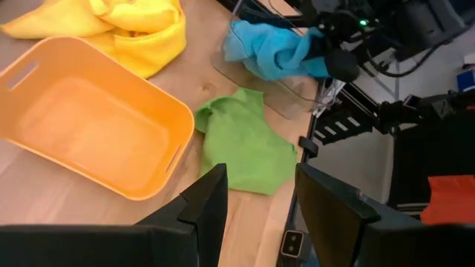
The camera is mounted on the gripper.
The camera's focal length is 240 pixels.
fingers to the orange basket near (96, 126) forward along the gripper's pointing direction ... 23.4 cm
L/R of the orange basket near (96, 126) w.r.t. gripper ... left
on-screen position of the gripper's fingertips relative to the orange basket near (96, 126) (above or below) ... below
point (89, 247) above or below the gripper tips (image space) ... below
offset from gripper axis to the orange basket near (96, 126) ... left 21.9 cm, down 5.0 cm
